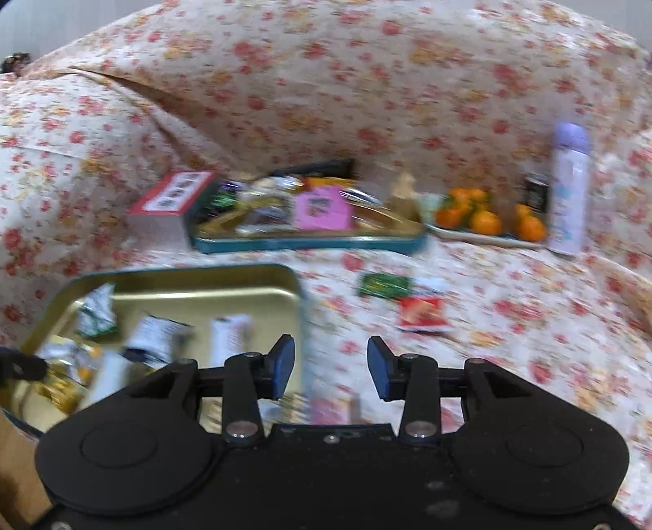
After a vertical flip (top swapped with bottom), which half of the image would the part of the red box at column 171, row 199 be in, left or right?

Left.

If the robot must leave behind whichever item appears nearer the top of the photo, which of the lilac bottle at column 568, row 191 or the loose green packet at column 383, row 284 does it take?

The loose green packet.

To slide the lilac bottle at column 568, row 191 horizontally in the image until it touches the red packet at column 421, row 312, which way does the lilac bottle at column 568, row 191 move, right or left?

Left.

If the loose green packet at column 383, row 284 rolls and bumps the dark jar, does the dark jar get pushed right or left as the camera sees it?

Right.

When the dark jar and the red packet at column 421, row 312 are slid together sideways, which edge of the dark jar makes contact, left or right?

Left.

